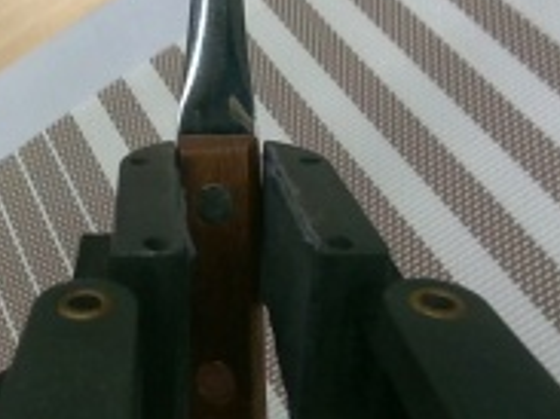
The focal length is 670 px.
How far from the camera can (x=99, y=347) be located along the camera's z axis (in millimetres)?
62

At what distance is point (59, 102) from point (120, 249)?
17.9 centimetres

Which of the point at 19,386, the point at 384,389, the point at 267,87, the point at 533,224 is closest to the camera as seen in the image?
the point at 19,386

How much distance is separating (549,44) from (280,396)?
133 millimetres

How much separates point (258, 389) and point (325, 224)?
29 millimetres

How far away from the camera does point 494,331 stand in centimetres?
7.1

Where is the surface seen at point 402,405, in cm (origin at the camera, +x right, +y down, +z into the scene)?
(1.2, 2.0, 7.2)

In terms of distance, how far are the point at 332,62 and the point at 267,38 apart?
25 millimetres

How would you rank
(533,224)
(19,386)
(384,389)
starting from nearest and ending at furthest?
1. (19,386)
2. (384,389)
3. (533,224)

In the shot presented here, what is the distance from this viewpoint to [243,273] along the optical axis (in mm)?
95

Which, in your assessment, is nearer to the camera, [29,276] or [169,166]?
[169,166]

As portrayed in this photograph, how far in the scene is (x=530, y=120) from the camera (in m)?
0.21

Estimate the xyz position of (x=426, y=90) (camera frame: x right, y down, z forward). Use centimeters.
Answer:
(4.4, -3.7, 21.4)

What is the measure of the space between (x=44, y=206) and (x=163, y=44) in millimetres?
73

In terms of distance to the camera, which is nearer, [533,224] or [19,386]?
[19,386]

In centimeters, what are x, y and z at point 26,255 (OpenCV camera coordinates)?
(-8.5, 1.6, 21.4)

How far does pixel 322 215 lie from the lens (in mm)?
84

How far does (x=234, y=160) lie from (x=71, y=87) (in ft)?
0.54

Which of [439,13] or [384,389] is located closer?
[384,389]

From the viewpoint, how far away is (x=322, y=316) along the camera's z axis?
0.08 metres

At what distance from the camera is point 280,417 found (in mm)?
186

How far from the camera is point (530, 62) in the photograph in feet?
0.70

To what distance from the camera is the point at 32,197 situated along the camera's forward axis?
8.73 inches
